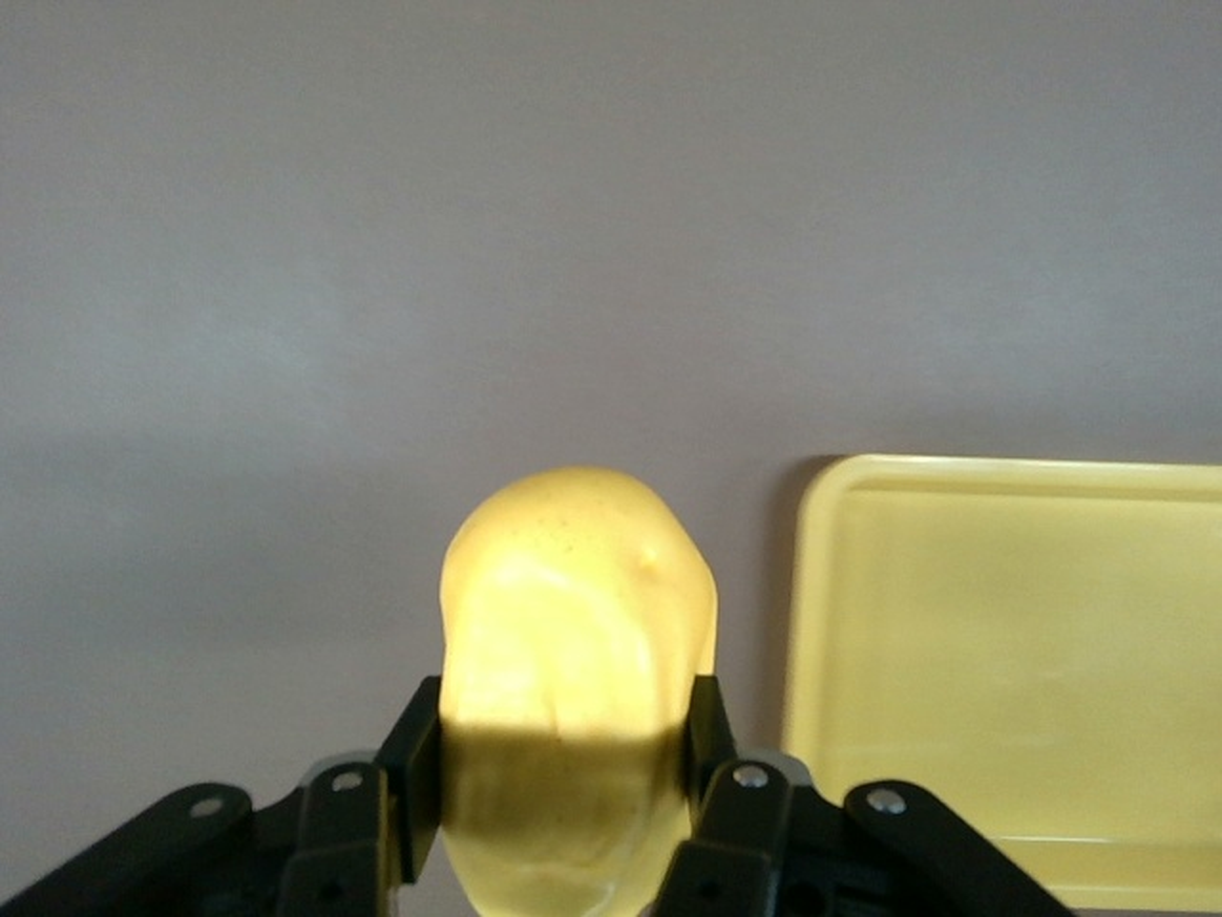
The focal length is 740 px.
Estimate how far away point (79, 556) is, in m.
0.436
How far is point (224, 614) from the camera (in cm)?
43.8
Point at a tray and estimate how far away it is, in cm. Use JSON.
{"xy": [1012, 669], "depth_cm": 43.4}
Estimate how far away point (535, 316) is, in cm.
41.7
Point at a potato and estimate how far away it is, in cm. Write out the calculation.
Pixel: (575, 681)
Edges: (442, 691), (690, 691)
Size in the image = 690 - 442 = 248 px
Physical size ≈ 4.5 cm
Distance = focal length × physical size / size in the image = 740 × 4.5 / 248 = 13.4 cm
